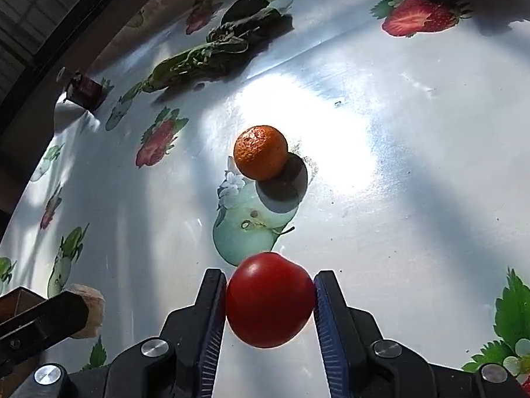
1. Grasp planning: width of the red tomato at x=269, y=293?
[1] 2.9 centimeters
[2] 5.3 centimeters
[1] 2.9 centimeters
